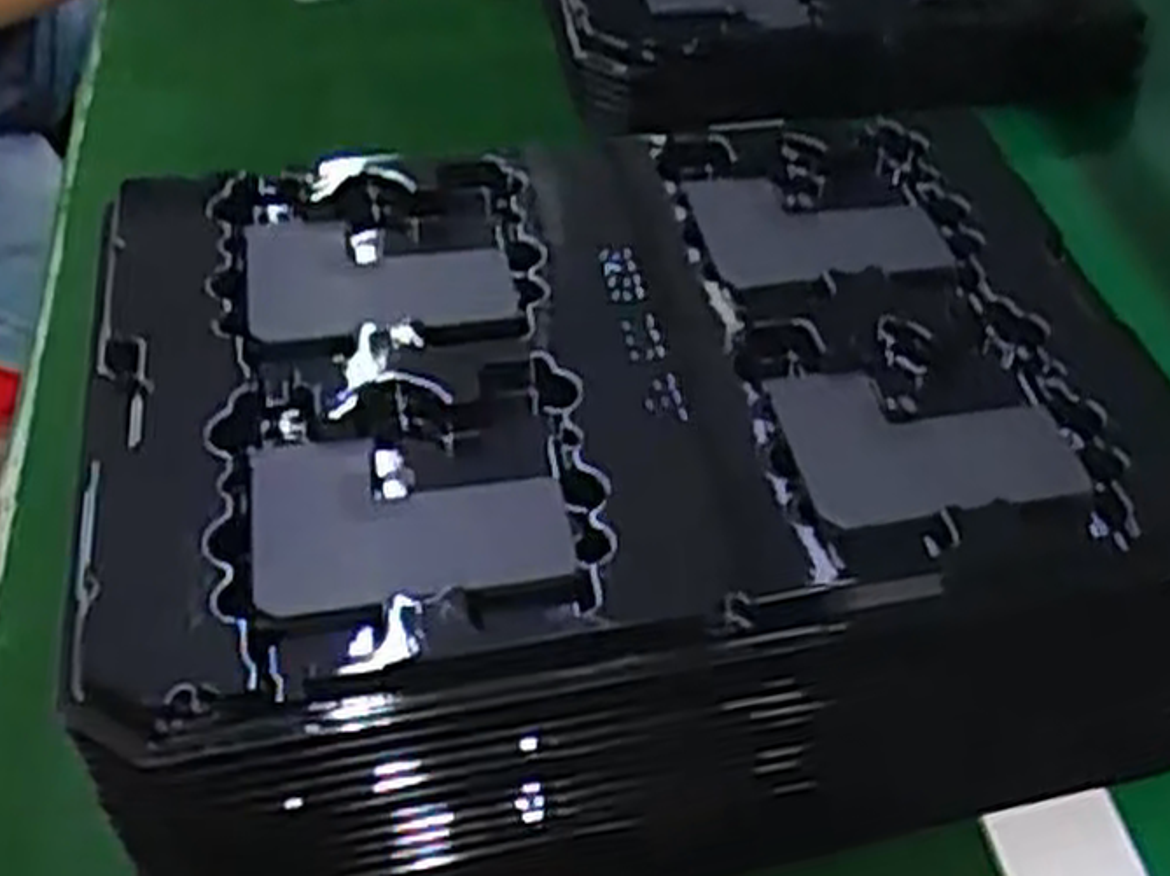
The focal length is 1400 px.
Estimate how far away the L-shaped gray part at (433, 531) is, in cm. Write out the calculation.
Edge pixels: (250, 535), (563, 504)
True size ~ 7.9 cm
Apparent size = sqrt((563 - 250)**2 + (535 - 504)**2) = 315 px
Depth = focal length * true size / apparent size = 1400 * 7.9 / 315 = 35.1 cm
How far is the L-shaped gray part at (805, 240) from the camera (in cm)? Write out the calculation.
Edge pixels: (701, 233), (940, 235)
True size ~ 7.8 cm
Apparent size = sqrt((940 - 701)**2 + (235 - 233)**2) = 239 px
Depth = focal length * true size / apparent size = 1400 * 7.8 / 239 = 45.7 cm
